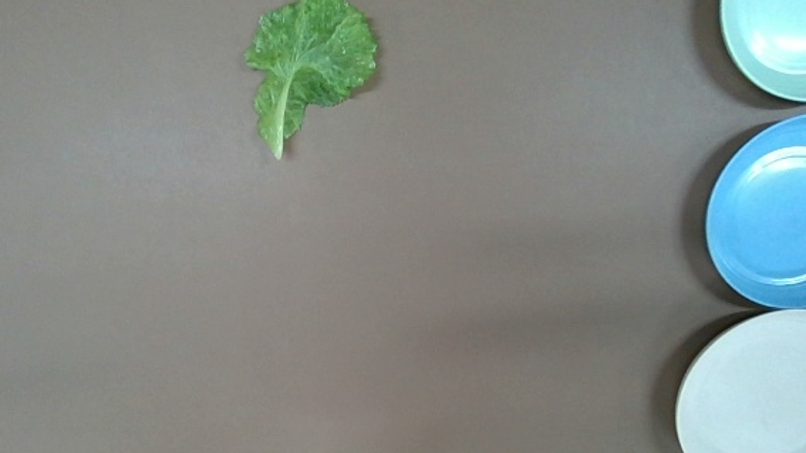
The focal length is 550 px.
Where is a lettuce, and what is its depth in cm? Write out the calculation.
Location: (314, 46)
Opposite edges: (255, 102), (357, 10)
Size in the image = sqrt((357 - 255)^2 + (102 - 10)^2) = 137 px
True size ≈ 13.7 cm
Depth = focal length * true size / size in the image = 550 * 13.7 / 137 = 55.0 cm
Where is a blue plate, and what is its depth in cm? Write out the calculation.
Location: (756, 206)
Opposite edges: (756, 137), (756, 301)
Size in the image = 301 - 137 = 164 px
True size ≈ 17.0 cm
Depth = focal length * true size / size in the image = 550 * 17.0 / 164 = 57.0 cm
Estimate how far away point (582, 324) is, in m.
0.613
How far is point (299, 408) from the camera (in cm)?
64.9
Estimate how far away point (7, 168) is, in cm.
60.4
